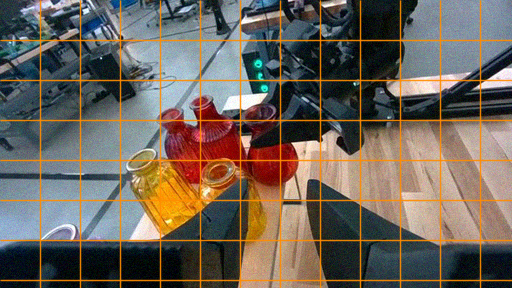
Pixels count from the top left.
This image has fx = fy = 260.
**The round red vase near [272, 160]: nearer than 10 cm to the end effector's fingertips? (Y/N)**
N.

